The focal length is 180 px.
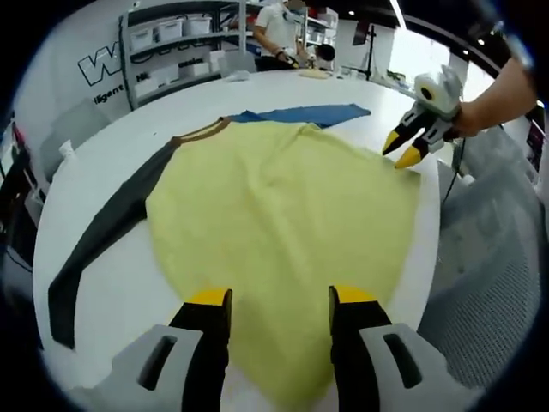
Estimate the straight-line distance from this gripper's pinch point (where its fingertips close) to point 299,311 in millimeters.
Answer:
39

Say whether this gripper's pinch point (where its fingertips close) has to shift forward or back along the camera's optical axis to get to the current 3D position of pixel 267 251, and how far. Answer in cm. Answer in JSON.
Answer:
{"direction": "forward", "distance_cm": 4.0}

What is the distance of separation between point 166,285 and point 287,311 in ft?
0.368

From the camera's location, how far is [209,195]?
0.686 feet

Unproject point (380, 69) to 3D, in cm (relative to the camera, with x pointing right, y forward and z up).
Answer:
(198.7, 237.1, 263.8)

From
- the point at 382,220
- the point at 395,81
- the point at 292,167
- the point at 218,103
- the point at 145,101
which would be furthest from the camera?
the point at 395,81

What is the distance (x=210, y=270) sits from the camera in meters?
0.148

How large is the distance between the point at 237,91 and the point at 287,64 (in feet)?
3.184

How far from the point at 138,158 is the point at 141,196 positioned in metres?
0.144

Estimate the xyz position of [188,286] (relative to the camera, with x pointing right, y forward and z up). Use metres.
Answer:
(-0.080, 0.137, -0.071)

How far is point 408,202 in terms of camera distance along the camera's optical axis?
21.5 cm

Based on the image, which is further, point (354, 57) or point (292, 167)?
point (354, 57)

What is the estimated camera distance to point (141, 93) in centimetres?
121.4

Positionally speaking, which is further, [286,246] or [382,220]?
[382,220]

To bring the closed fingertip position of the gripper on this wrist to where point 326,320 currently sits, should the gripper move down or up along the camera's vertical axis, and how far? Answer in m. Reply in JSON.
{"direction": "down", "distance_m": 0.042}

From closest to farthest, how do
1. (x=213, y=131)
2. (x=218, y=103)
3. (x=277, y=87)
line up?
(x=213, y=131) < (x=218, y=103) < (x=277, y=87)

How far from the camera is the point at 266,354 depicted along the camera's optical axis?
0.103m

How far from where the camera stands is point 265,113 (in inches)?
15.66

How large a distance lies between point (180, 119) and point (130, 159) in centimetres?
19.0

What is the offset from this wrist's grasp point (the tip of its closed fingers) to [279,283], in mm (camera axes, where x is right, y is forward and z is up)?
(4, 20, -15)

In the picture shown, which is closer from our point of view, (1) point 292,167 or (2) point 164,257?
(2) point 164,257

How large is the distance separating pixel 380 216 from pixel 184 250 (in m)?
0.220

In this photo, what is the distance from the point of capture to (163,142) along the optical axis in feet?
1.033

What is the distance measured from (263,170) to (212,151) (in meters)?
0.102

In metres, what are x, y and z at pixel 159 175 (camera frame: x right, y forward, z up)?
(-0.184, 0.236, 0.047)

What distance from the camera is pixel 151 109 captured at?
0.549m

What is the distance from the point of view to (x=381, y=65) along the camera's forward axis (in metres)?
2.482
